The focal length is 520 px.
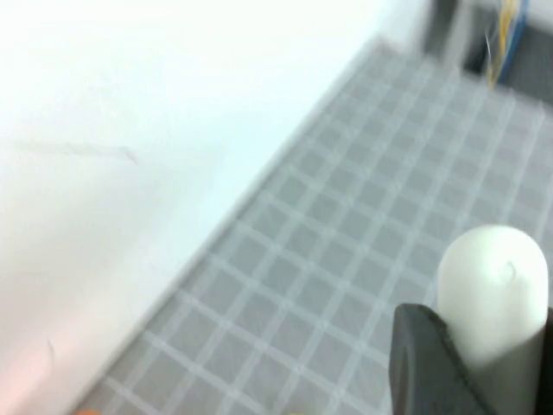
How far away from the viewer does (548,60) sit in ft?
2.815

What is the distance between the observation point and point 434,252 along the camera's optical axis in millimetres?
581

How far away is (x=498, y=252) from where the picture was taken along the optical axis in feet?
0.313

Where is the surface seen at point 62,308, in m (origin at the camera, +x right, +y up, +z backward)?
(-0.152, -0.067, -0.380)

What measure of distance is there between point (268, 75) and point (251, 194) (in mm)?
152

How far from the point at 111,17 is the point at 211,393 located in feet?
1.086

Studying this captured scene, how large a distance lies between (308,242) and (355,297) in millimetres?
82

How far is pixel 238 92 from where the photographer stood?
1.513 feet

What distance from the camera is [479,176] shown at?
2.139 ft

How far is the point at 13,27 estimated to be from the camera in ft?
0.800

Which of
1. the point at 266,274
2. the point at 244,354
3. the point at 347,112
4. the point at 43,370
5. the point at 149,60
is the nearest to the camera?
the point at 149,60

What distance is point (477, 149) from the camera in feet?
2.238

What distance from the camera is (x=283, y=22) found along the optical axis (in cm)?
47.8

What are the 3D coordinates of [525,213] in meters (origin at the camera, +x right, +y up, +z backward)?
(0.296, 0.001, -0.619)

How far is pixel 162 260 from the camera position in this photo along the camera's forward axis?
480 millimetres

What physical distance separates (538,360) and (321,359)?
414 mm

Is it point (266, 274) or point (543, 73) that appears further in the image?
point (543, 73)

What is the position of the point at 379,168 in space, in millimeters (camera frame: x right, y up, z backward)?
(133, 59, -655)

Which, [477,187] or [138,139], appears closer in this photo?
[138,139]

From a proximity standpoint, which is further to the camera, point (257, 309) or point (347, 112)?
point (347, 112)

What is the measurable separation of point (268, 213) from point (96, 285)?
246mm

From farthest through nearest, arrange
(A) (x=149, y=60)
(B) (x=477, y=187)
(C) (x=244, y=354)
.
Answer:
(B) (x=477, y=187) → (C) (x=244, y=354) → (A) (x=149, y=60)

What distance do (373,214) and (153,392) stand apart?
308mm
